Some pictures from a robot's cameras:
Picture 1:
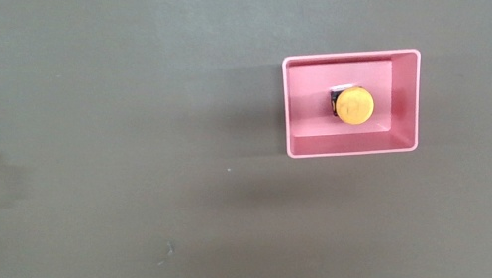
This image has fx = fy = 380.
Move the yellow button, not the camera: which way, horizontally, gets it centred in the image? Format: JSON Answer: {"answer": "left"}
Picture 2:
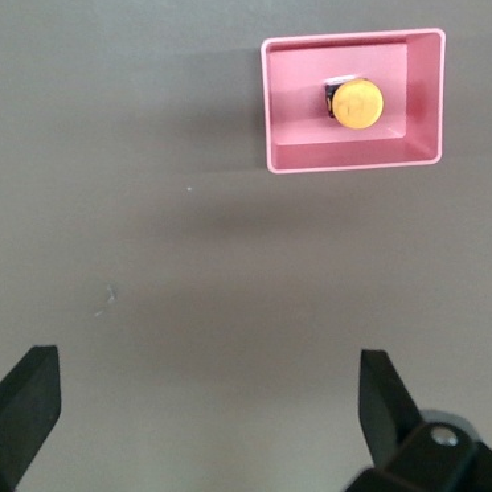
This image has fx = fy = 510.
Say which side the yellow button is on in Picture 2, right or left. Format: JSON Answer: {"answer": "right"}
